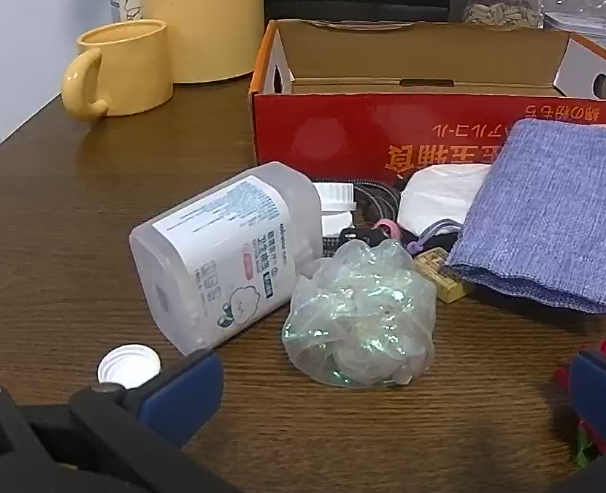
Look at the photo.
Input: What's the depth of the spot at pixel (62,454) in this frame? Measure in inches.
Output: 4 inches
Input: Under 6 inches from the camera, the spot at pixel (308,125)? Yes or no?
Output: no
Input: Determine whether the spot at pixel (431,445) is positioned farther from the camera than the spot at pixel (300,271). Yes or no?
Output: no
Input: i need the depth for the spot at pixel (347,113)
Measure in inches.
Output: 13 inches
